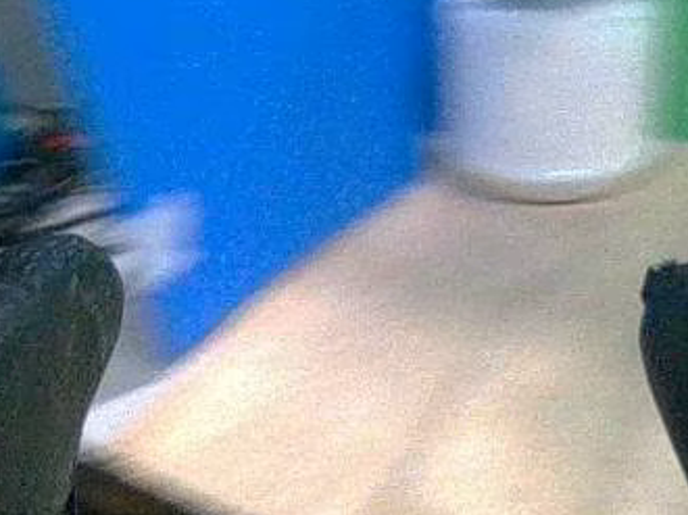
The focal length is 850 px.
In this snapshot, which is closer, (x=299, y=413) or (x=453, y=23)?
(x=299, y=413)

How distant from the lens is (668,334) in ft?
0.315

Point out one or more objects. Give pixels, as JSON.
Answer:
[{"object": "jar", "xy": [553, 21]}]

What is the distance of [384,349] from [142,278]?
0.098 metres

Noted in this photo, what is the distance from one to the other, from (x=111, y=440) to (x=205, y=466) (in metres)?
0.041

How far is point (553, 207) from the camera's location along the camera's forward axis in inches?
17.15

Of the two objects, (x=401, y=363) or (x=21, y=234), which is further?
(x=21, y=234)

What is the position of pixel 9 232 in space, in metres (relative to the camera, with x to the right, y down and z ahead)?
(-0.183, -0.014, 0.458)

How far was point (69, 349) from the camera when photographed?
8.4 centimetres

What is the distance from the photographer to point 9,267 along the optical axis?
0.084 meters

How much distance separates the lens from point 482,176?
1.452 ft

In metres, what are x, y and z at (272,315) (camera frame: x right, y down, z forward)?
(-0.031, 0.025, 0.368)

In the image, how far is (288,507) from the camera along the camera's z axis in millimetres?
274

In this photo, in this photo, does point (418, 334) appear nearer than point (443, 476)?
No

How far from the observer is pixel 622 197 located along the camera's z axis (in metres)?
0.438

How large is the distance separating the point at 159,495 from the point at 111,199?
106 mm

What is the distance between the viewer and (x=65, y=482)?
84 mm

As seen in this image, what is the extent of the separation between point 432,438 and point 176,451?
0.090m
